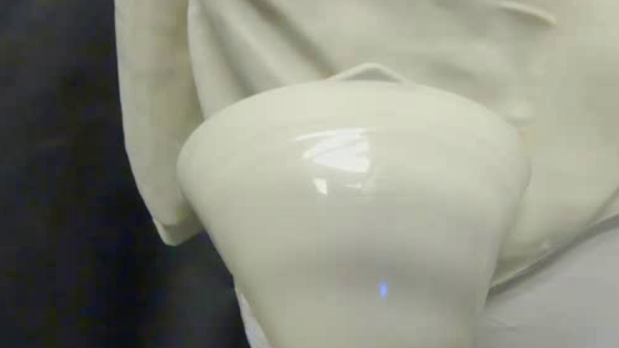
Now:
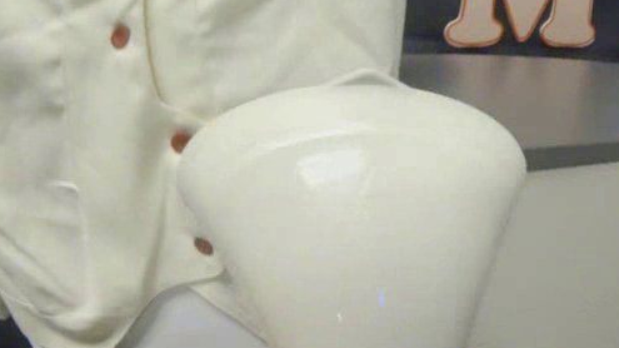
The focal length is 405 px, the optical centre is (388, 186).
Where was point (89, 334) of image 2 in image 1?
hidden
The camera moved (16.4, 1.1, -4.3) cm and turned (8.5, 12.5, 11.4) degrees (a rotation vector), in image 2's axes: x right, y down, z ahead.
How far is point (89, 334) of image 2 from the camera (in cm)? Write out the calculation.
Match in image 1: hidden, so can't triangulate
Depth by eye ~ 24.8 cm
